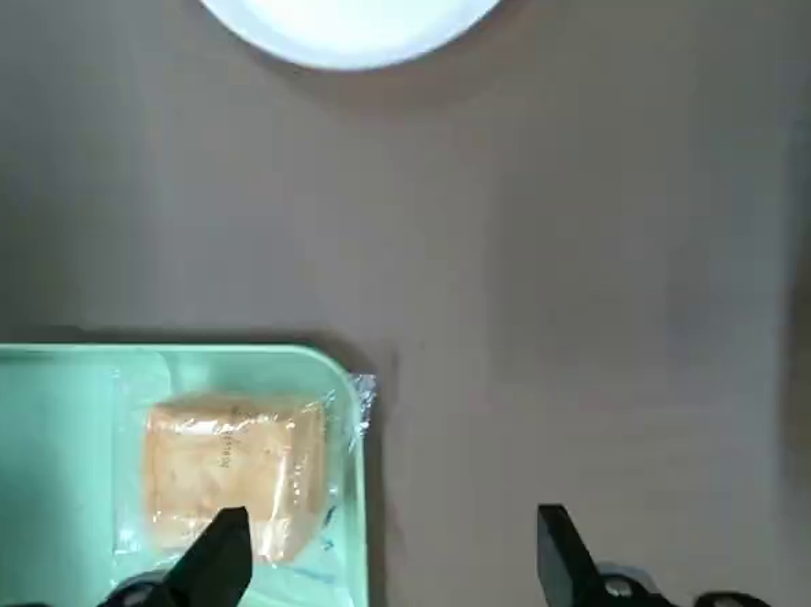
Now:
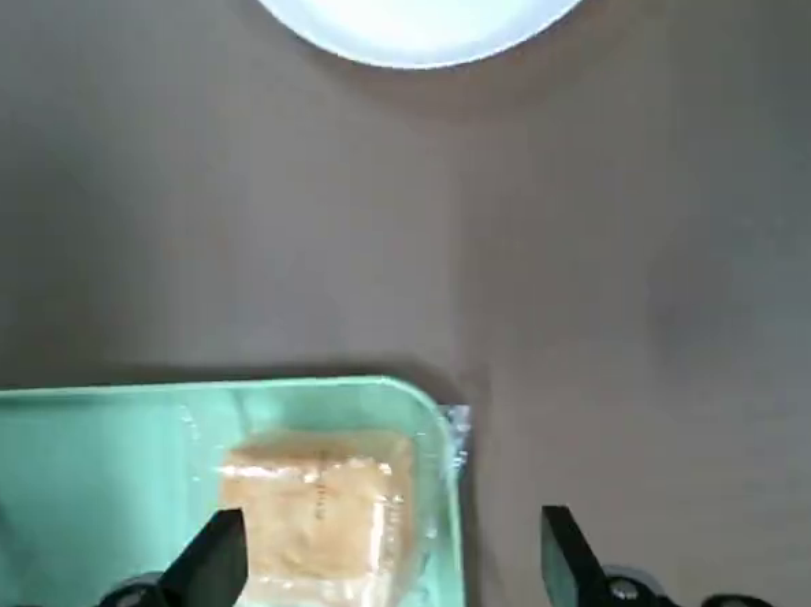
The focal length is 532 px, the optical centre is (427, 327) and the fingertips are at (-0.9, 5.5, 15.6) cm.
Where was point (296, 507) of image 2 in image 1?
[208, 456]
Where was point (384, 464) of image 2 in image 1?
[290, 419]
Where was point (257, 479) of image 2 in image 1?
[176, 431]
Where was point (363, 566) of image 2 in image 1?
[265, 511]
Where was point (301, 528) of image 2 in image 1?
[212, 475]
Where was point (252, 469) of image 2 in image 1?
[172, 422]
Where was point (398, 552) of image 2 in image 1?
[304, 505]
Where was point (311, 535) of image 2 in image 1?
[220, 481]
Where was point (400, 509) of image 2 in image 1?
[306, 464]
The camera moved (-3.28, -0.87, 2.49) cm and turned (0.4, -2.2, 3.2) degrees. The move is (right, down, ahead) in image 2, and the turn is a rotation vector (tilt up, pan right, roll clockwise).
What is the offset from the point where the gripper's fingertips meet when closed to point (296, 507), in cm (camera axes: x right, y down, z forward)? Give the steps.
Same point in image 1: (208, 456)
Lens distortion: small
With the camera's turn undone = (208, 456) rotated by (-0.4, 2.2, -3.2) degrees = (239, 469)
Shift in x = 239 - 296 = -57 px
Pixels from centre = 239 - 427 = -188 px
Depth = (focal length · move right - pixels from centre · move ahead) / shift = (532 · (-3.28) - (-188) · 2.49) / (-57) = (-1744.96 - (-468.12)) / (-57) = -1276.84 / (-57) = 22.4 cm
Right of the camera = (x - centre x) · depth / focal length = (296 - 427) · 22.4 / 532 = -5.5 cm
Down from the camera = (y - centre y) · depth / focal length = (507 - 327) · 22.4 / 532 = 7.6 cm
From the fingertips = (right, down, depth) - fingertips = (-5.5, 7.6, 22.4) - (-0.9, 5.5, 15.6) = (-4.6, 2.1, 6.8) cm
Between the fingers? no
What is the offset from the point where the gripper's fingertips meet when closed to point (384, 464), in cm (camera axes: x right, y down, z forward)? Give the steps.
Same point in image 1: (290, 419)
Lens distortion: small
With the camera's turn undone = (290, 419) rotated by (-0.4, 2.2, -3.2) degrees = (317, 429)
Shift in x = 317 - 384 = -67 px
Pixels from centre = 317 - 427 = -110 px
Depth = (focal length · move right - pixels from centre · move ahead) / shift = (532 · (-3.28) - (-110) · 2.49) / (-67) = (-1744.96 - (-273.9)) / (-67) = -1471.06 / (-67) = 22.0 cm
Right of the camera = (x - centre x) · depth / focal length = (384 - 427) · 22.0 / 532 = -1.8 cm
Down from the camera = (y - centre y) · depth / focal length = (464 - 327) · 22.0 / 532 = 5.7 cm
From the fingertips = (right, down, depth) - fingertips = (-1.8, 5.7, 22.0) - (-0.9, 5.5, 15.6) = (-0.9, 0.2, 6.4) cm
Between the fingers? no
